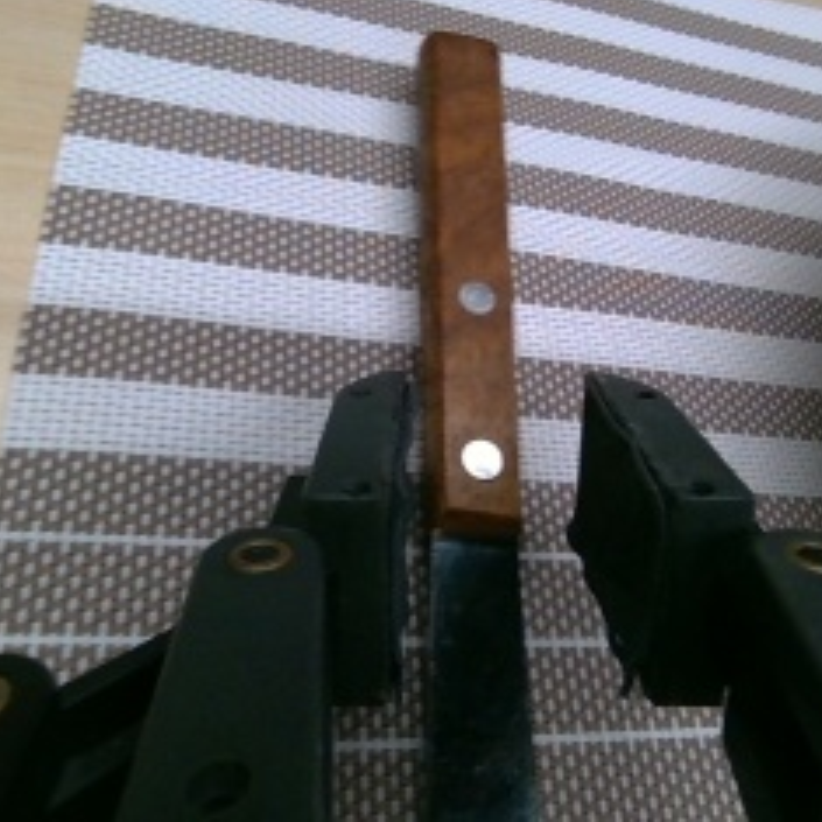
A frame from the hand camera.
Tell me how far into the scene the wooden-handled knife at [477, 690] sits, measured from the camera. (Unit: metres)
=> The wooden-handled knife at [477, 690] is at a depth of 0.084 metres.
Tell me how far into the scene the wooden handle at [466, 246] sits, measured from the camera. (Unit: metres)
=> The wooden handle at [466, 246] is at a depth of 0.110 metres.
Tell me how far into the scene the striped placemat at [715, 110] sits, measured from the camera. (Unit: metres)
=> The striped placemat at [715, 110] is at a depth of 0.181 metres.
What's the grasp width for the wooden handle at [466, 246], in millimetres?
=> The real-world width of the wooden handle at [466, 246] is close to 13 millimetres.
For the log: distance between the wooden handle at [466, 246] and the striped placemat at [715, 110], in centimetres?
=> Straight-line distance, the wooden handle at [466, 246] to the striped placemat at [715, 110]: 10.6 centimetres.
